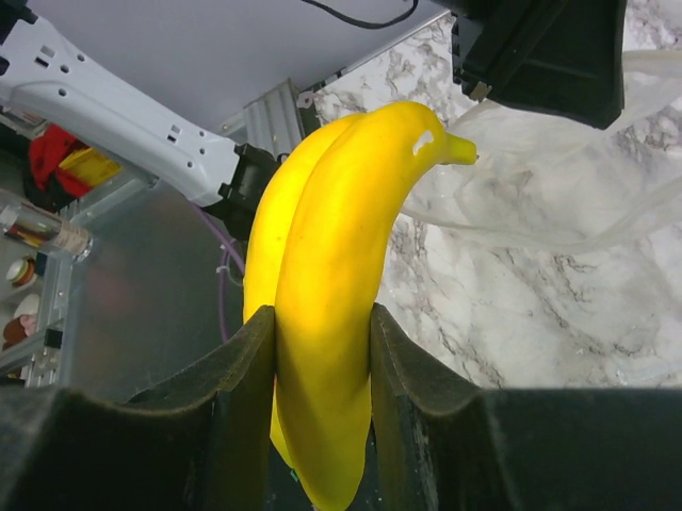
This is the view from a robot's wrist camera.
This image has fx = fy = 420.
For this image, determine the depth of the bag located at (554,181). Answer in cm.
about 42.1 centimeters
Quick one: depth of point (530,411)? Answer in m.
about 0.033 meters
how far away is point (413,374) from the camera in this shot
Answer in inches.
about 3.3 inches
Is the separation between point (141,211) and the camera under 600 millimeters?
no
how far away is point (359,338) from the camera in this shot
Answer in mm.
about 133 millimeters
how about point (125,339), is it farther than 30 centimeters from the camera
yes
